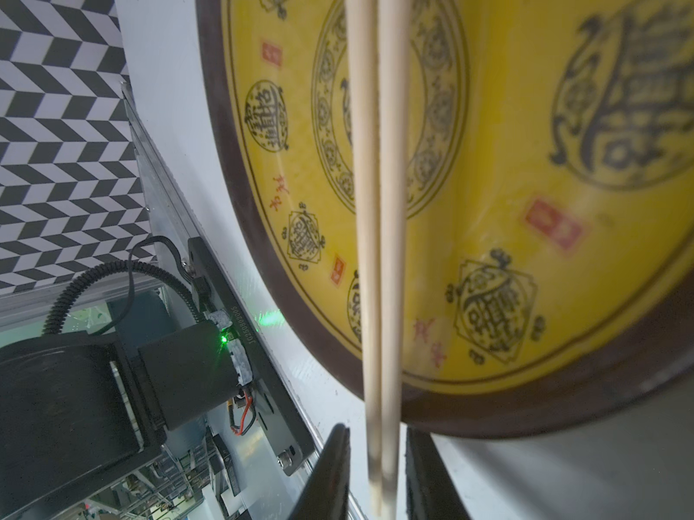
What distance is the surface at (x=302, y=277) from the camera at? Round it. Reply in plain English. 10 cm or so.
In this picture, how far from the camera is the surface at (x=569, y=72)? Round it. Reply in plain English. It's about 4 cm away.
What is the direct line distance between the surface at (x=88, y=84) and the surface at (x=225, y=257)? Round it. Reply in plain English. The distance is about 25 cm.
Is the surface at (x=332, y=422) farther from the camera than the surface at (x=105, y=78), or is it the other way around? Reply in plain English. I think the surface at (x=105, y=78).
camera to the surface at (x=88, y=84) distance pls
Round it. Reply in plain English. Maybe 31 cm.
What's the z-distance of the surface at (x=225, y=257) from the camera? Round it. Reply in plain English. Somewhere near 22 cm.
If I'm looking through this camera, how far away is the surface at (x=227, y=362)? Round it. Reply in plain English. Roughly 22 cm.
